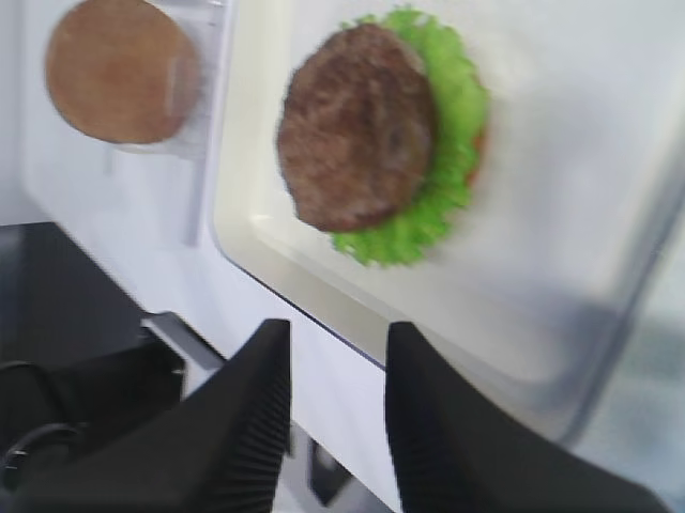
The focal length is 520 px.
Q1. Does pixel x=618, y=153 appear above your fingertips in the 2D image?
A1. yep

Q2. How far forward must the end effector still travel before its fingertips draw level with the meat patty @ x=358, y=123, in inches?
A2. 4.4 inches

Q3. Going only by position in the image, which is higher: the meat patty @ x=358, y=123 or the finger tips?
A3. the meat patty @ x=358, y=123

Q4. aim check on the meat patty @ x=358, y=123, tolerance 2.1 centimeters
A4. nope

